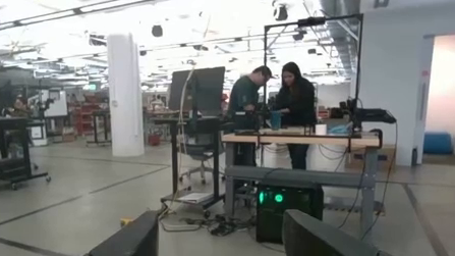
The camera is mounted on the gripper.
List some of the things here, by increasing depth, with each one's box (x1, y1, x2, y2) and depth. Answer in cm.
1. black computer tower: [257, 185, 324, 244], 236.0 cm
2. wooden top workbench: [222, 127, 381, 148], 244.8 cm
3. blue container: [271, 111, 281, 131], 276.8 cm
4. black monitor: [168, 67, 226, 116], 279.7 cm
5. office chair: [179, 134, 215, 185], 304.2 cm
6. white column: [107, 33, 145, 157], 495.5 cm
7. blue container: [423, 132, 453, 154], 513.9 cm

